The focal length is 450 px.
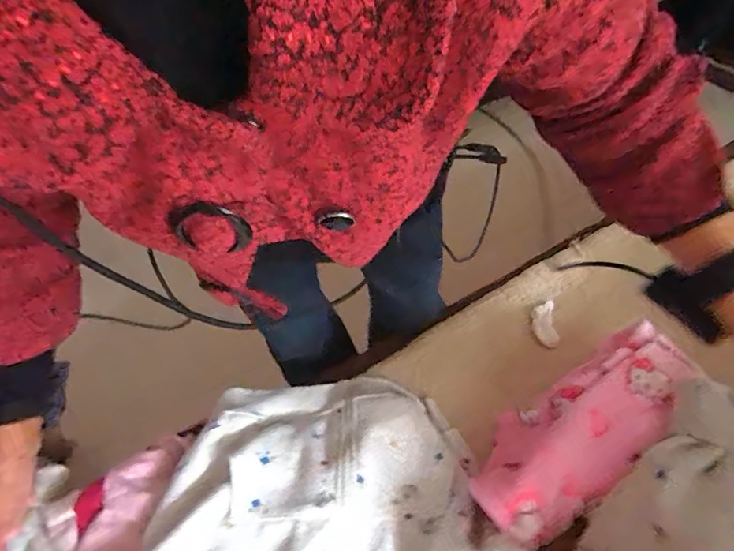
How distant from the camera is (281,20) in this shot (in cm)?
17.1

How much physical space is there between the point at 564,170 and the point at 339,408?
1.431 ft

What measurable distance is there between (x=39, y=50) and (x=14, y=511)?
43.5cm

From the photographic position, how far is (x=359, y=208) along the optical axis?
0.285 meters

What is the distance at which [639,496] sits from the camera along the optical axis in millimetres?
424

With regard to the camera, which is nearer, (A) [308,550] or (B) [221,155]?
(B) [221,155]

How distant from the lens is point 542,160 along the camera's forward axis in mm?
552

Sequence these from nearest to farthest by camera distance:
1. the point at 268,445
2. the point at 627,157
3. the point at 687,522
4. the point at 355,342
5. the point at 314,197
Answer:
the point at 314,197, the point at 627,157, the point at 687,522, the point at 268,445, the point at 355,342

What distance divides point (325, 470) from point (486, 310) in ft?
1.183

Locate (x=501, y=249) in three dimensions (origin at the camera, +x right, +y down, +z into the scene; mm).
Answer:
(209, -41, 680)

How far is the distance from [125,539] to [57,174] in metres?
0.491

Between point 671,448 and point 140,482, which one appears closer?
point 671,448

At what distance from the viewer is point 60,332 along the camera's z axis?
436 millimetres

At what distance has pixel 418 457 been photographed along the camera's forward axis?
0.562 meters

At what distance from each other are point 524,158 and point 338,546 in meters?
0.519

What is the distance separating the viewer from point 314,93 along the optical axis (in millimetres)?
192

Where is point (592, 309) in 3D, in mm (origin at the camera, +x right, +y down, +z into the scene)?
(374, 55, 715)

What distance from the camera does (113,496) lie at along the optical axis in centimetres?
57.0

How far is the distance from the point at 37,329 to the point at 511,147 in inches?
21.99

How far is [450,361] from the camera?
27.59 inches

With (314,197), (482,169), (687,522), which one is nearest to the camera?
(314,197)

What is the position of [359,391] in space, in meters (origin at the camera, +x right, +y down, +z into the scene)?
(-0.010, 0.169, 0.661)

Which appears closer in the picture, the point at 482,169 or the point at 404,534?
the point at 404,534
